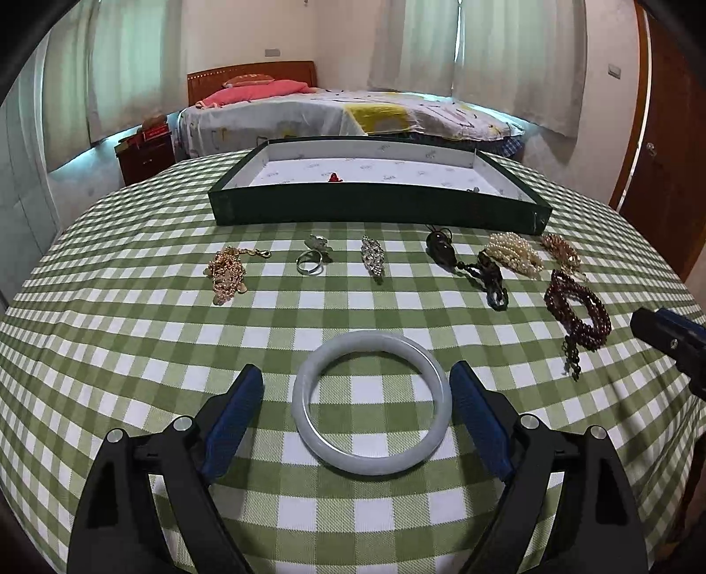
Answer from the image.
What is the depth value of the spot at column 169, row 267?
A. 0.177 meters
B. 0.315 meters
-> A
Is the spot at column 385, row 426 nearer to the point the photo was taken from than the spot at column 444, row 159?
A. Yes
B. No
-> A
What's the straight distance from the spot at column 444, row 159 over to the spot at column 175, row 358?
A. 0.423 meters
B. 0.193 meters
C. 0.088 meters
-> A
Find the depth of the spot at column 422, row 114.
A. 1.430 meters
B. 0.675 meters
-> B
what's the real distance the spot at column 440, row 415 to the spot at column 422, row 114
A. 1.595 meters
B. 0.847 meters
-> B
